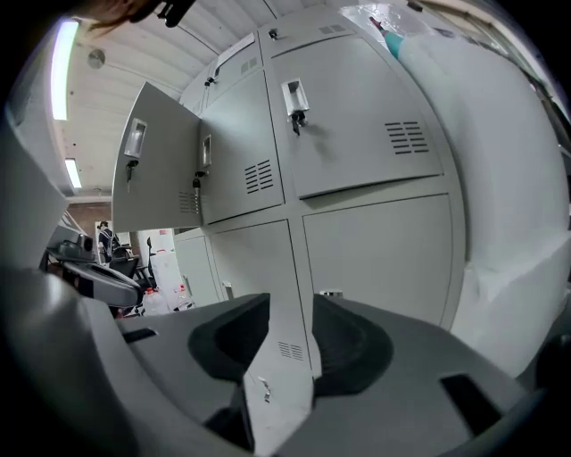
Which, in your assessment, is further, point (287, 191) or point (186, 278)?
point (186, 278)

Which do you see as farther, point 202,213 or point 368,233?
point 202,213

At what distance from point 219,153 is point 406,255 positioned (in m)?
0.48

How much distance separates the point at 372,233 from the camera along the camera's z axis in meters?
0.20

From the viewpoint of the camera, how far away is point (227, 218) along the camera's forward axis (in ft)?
1.07

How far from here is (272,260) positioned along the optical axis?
280 mm

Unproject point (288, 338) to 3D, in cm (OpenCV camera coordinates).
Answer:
(0.0, 27.4, 28.6)

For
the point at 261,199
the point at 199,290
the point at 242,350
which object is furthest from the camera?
the point at 199,290

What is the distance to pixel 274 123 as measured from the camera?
248 millimetres

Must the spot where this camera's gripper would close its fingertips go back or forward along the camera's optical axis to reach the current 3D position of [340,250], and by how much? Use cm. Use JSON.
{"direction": "forward", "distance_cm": 11.5}

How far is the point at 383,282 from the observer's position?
193 millimetres

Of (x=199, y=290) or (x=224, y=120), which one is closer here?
(x=224, y=120)

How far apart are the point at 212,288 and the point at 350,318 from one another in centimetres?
46.1

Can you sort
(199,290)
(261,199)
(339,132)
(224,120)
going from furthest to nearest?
1. (199,290)
2. (224,120)
3. (261,199)
4. (339,132)

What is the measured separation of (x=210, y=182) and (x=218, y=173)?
4.1 cm

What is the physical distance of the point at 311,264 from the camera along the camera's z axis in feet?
0.80

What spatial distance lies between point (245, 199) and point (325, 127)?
216 millimetres

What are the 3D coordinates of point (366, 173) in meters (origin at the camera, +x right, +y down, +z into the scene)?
(0.120, -0.088, 0.184)

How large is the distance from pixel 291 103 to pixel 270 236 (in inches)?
11.24

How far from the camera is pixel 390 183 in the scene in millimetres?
178

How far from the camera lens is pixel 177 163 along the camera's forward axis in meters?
0.29

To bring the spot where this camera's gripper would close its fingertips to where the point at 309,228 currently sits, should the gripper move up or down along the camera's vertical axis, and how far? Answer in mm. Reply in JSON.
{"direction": "up", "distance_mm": 57}

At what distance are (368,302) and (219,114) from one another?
623mm

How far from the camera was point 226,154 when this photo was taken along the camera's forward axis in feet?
1.01

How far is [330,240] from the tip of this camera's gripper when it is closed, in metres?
0.15

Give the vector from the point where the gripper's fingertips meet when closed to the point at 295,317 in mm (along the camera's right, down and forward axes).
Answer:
(23, 142, 164)

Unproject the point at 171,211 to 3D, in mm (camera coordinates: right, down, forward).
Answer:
(-299, -46, 280)
